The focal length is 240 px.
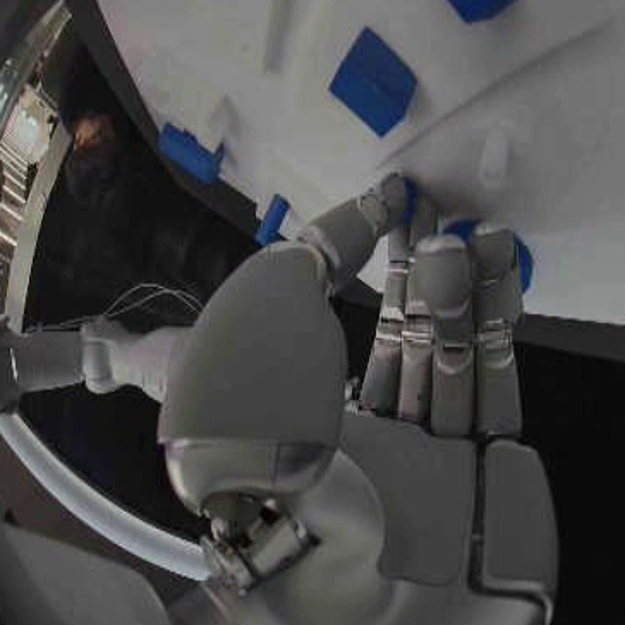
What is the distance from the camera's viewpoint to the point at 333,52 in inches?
2.33

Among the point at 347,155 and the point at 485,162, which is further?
the point at 347,155

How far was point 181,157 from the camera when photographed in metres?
0.182

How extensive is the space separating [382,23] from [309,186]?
12.3cm

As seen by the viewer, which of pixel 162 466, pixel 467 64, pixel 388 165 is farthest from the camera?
pixel 162 466

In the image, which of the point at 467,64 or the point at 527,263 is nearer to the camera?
the point at 467,64

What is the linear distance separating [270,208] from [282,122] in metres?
0.071

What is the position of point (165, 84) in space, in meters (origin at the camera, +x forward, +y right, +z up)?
(0.120, -0.115, 0.127)

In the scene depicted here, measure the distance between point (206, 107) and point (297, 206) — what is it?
0.316ft

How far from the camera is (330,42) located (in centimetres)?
5.6

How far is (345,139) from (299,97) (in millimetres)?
28

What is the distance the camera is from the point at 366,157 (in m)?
0.101

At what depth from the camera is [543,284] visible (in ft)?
0.314

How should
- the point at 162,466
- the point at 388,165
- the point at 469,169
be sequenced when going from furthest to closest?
1. the point at 162,466
2. the point at 388,165
3. the point at 469,169

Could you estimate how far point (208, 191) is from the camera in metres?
0.470

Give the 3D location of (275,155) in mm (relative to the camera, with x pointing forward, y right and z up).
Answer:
(153, -29, 90)

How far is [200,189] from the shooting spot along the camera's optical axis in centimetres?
49.8

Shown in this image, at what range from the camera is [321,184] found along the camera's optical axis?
153 millimetres

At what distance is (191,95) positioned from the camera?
0.124 m

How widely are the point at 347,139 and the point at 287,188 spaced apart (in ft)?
0.281

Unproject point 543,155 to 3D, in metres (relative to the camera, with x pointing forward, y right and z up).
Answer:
(0.045, 0.077, 0.041)

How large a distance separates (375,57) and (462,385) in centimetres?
8.9

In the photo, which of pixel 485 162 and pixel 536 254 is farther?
pixel 536 254
